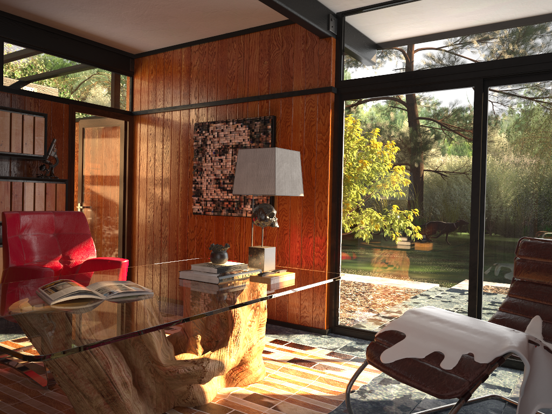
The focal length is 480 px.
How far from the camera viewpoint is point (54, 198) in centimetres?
406

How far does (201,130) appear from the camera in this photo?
4.49 meters

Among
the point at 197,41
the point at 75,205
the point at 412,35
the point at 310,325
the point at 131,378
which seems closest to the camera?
the point at 131,378

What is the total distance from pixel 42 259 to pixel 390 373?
2.37m

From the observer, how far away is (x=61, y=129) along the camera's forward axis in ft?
14.6

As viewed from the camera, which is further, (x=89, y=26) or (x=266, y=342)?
(x=89, y=26)

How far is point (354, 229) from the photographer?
3.76 meters

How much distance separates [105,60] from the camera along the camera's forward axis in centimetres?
481

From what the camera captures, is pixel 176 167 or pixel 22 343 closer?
pixel 22 343

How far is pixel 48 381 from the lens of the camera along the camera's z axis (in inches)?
102

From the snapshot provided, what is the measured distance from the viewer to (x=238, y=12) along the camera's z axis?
3868 millimetres

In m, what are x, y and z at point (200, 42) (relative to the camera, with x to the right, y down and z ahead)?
(-0.72, -1.57, 4.55)

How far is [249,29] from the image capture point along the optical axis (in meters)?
4.22

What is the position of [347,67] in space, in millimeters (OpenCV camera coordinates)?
(568, -1111, 3798)

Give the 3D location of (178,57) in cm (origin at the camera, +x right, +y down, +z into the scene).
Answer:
(-96, -148, 474)

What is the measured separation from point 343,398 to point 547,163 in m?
1.96

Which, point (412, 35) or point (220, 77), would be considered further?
point (220, 77)

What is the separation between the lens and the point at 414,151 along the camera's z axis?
11.5 ft

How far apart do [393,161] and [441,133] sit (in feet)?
1.30

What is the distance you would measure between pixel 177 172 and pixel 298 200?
1.43 metres

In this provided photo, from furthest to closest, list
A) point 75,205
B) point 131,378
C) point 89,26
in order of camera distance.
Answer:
point 75,205
point 89,26
point 131,378

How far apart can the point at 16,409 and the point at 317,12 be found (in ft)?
10.4

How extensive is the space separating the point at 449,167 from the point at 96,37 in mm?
3445
